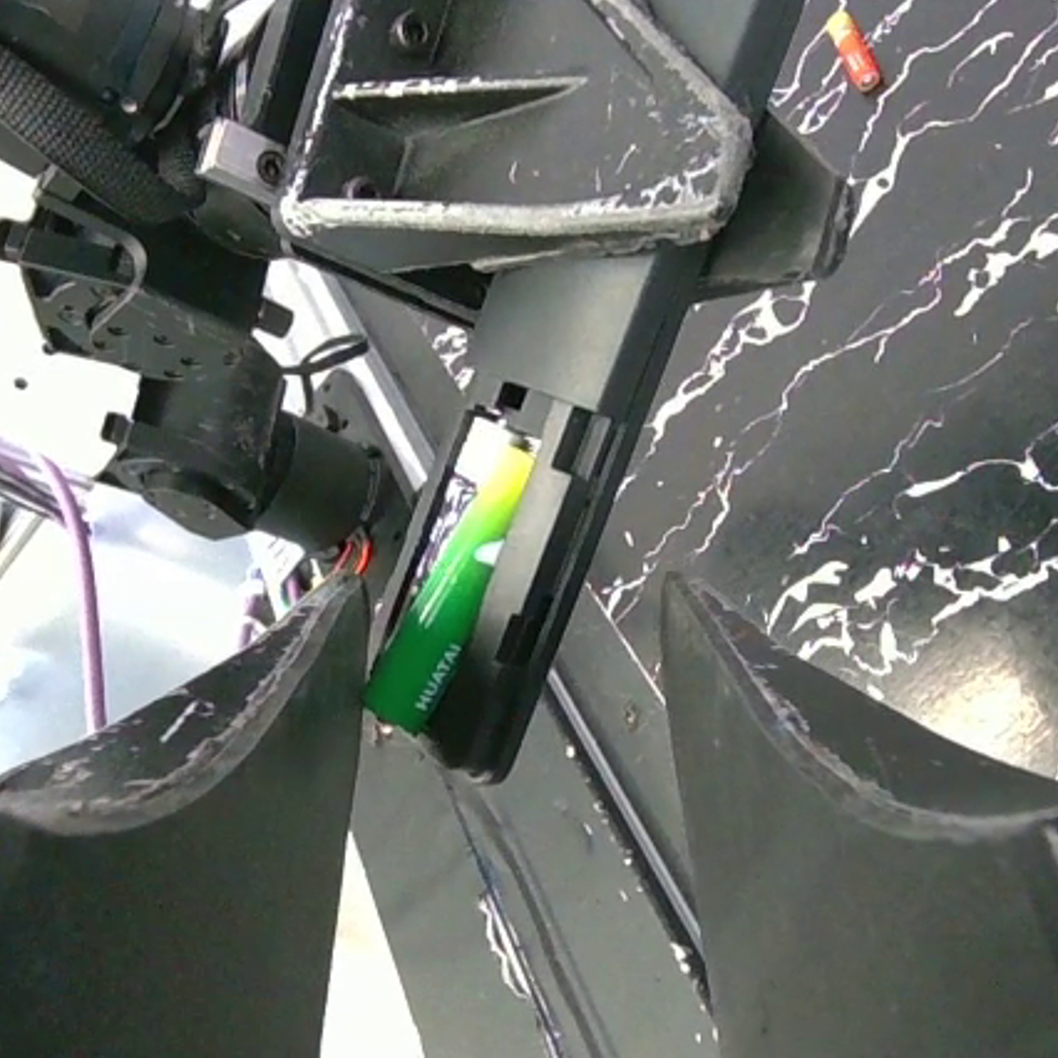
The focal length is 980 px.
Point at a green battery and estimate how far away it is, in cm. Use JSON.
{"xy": [418, 659], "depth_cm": 14.0}
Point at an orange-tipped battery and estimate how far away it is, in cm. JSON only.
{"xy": [845, 33], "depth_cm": 41.6}
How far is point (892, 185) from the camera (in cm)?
38.1
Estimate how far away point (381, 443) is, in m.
0.537
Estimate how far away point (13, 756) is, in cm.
72.5
